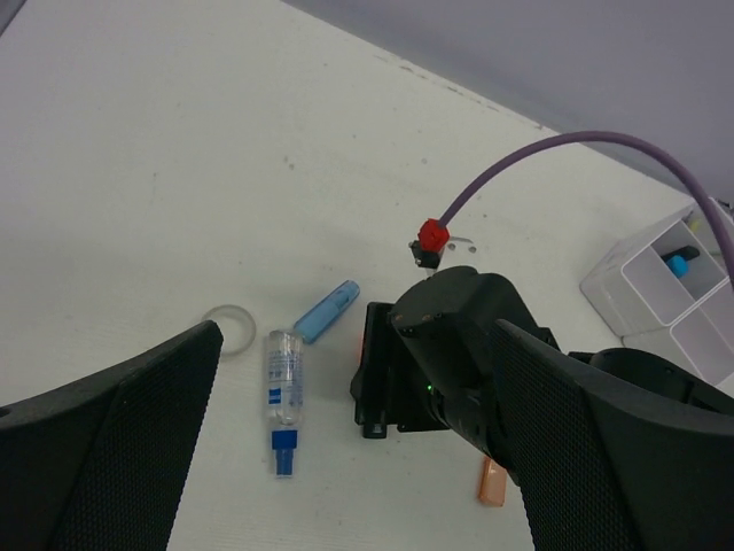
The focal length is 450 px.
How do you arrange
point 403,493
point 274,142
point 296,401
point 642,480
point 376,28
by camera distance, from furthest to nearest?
1. point 376,28
2. point 274,142
3. point 403,493
4. point 296,401
5. point 642,480

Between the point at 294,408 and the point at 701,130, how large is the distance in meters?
0.77

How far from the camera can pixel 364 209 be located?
53.0 cm

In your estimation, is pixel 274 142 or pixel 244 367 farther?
pixel 274 142

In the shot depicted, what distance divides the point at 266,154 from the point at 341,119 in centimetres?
11.4

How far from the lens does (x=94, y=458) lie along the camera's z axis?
0.272 ft

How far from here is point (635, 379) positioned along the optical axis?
0.706ft

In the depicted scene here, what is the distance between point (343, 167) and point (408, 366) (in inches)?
11.34

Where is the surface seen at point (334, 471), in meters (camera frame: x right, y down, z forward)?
(-0.038, 0.182, 0.421)

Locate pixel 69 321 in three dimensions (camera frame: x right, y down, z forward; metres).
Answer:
(-0.261, 0.037, 0.380)

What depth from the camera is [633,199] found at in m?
0.73

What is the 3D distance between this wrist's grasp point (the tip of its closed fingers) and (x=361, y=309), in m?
0.34

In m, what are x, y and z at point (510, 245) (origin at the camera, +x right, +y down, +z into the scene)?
(0.183, -0.045, 0.599)

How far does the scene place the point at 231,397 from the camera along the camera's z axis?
0.41 metres

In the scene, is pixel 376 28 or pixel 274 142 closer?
pixel 274 142

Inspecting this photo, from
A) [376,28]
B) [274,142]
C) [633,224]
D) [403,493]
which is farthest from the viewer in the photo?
[633,224]

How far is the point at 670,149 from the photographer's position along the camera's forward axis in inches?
30.11

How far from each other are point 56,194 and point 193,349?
382mm

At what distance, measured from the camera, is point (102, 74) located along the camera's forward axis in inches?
18.20

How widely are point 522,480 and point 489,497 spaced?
1.261ft

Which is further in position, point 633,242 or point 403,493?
point 633,242

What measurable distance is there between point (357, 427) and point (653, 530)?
0.39 m

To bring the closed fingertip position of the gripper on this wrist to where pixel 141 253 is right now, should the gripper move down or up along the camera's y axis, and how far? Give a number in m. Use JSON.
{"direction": "up", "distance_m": 0.049}

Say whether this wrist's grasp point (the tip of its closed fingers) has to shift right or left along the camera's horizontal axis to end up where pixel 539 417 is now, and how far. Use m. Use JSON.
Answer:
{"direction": "right", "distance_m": 0.048}

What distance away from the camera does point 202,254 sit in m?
0.44

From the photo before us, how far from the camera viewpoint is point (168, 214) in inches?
17.37

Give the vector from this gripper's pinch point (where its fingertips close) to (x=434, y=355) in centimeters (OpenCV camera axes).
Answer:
(4.1, 1.7, 9.6)
